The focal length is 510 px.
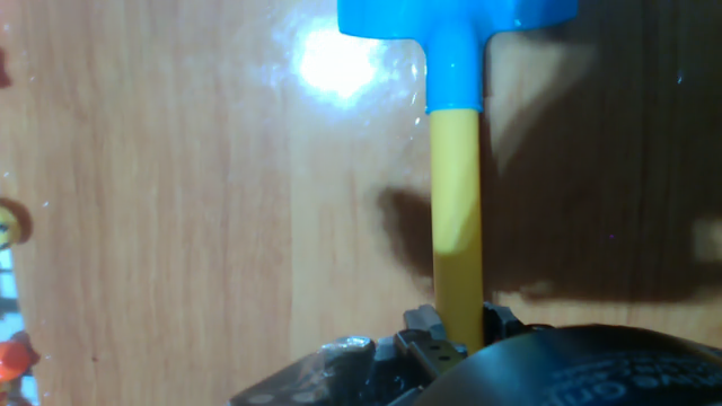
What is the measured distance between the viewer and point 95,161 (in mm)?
274

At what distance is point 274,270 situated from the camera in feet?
0.92

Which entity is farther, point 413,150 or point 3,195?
point 3,195

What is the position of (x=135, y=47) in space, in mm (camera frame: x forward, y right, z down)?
(253, -115, -78)

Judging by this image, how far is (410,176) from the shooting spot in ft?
0.85

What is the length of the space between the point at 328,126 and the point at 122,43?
4.31 inches

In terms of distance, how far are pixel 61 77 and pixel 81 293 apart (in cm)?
12.3

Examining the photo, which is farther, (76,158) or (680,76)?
(76,158)

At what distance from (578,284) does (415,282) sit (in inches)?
3.30

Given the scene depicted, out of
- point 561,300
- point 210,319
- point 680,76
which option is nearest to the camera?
point 680,76

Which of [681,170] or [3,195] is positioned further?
[3,195]

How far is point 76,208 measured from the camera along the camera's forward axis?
11.14 inches

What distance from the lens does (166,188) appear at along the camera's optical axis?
0.899 ft

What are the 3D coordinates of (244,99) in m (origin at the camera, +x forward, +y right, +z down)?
(0.255, -0.062, -0.053)

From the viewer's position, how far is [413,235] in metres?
0.27

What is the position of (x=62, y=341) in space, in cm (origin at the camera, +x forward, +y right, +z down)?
(31.0, -18.5, 8.2)

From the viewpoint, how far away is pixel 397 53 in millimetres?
242

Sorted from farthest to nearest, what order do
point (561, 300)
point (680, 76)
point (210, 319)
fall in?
point (210, 319) > point (561, 300) > point (680, 76)

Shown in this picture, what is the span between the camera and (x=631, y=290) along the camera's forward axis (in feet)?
0.87

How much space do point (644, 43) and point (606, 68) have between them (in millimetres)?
19

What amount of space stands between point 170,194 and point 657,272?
256 millimetres

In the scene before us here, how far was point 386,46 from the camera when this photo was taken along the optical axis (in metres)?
0.24

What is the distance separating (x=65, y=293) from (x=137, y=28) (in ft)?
0.52
